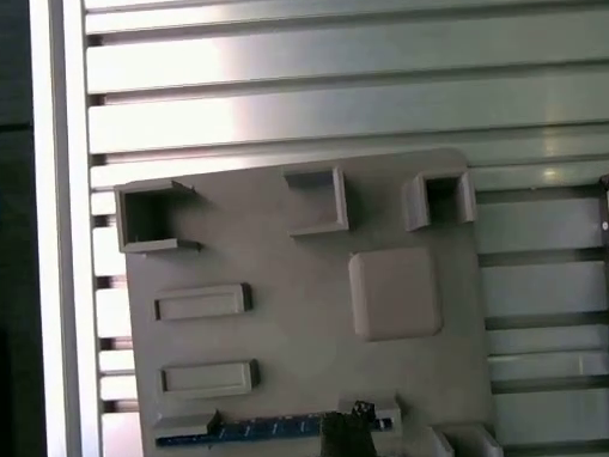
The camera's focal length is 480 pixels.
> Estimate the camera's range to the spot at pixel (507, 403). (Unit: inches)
roughly 11.2 inches
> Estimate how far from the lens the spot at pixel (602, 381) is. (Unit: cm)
roughly 28.5 centimetres
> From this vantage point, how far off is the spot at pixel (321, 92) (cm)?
roughly 30.4 centimetres
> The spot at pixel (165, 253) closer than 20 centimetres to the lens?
no
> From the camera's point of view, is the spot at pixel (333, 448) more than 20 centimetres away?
no
